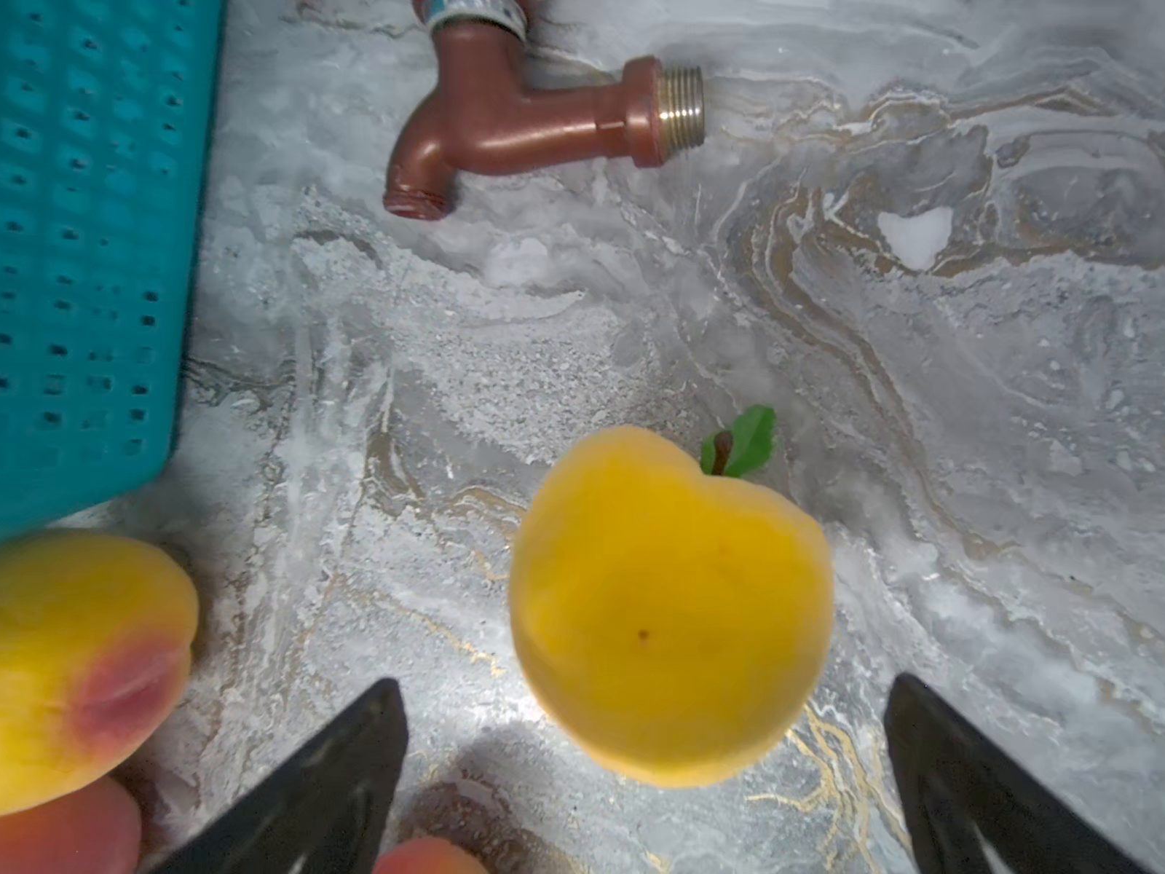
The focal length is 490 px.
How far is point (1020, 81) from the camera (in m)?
0.146
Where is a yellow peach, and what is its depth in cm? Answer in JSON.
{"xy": [670, 605], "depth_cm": 9.4}
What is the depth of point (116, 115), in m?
0.157
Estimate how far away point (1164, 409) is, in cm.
14.2
